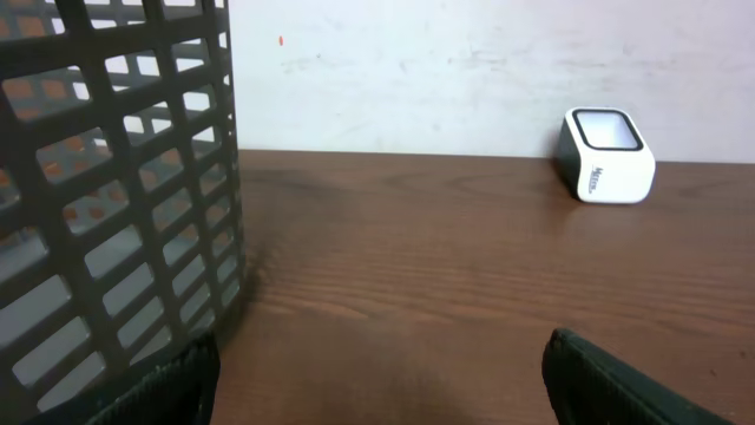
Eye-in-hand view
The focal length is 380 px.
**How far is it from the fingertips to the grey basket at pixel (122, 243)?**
13.5 cm

